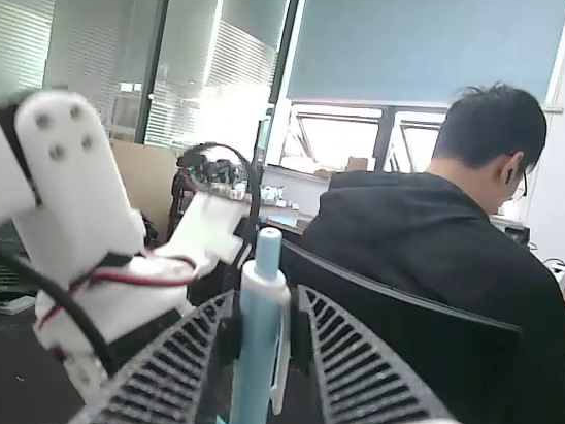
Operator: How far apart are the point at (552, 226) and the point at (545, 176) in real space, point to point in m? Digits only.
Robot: 0.25
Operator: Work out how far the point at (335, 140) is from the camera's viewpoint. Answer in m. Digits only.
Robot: 3.05
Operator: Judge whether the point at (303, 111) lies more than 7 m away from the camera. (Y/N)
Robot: N.
